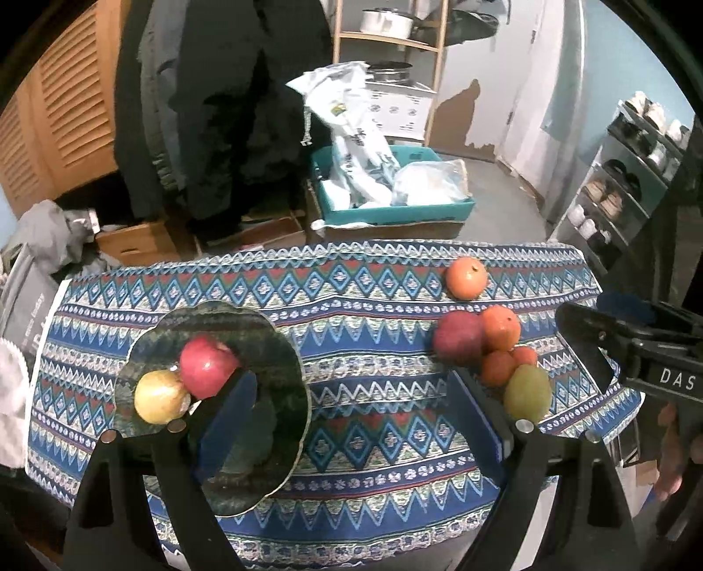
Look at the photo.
The distance of the dark red apple seen at (x=457, y=337) from the yellow fruit seen at (x=161, y=396) is about 327 millimeters.
As the crow flies, the table cloth seen at (x=374, y=308) to the yellow-green fruit seen at (x=527, y=393) is 220 millimeters.
Going straight from the surface at (x=258, y=290) to the surface at (x=515, y=189) covers 1728 millimeters.
The 3D distance between the surface at (x=209, y=267) and the surface at (x=126, y=229) comes to 579 millimeters.
The camera sees the table cloth seen at (x=374, y=308) at a depth of 345 millimeters.
Of the pair the surface at (x=209, y=267) and the yellow fruit seen at (x=161, y=396), the one farther out is the surface at (x=209, y=267).
The distance between the lens and the surface at (x=335, y=394) is 272 millimeters.
The Euclidean distance from the surface at (x=174, y=232) to the surface at (x=558, y=396) measures 1003 millimeters.
